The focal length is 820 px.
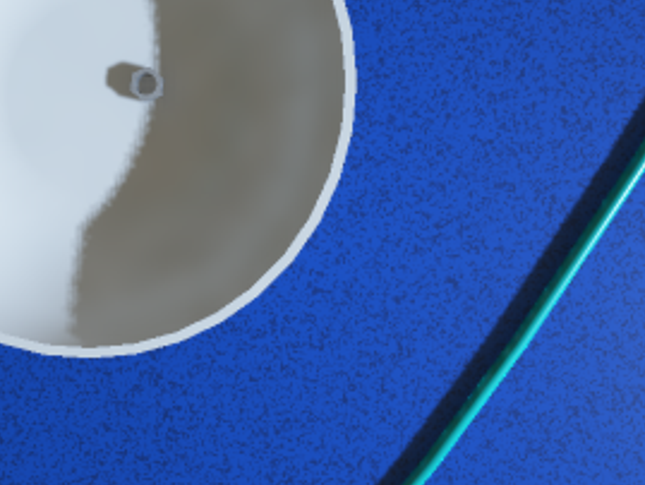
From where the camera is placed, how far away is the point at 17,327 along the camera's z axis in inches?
9.41

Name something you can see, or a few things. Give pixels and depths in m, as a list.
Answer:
- bowl [39, 56]: 0.261 m
- nut [135, 85]: 0.259 m

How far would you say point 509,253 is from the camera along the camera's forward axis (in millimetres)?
282

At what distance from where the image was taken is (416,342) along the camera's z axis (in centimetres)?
28.2

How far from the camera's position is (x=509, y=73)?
277 millimetres

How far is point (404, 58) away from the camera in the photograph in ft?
0.900

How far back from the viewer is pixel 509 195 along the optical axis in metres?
0.280
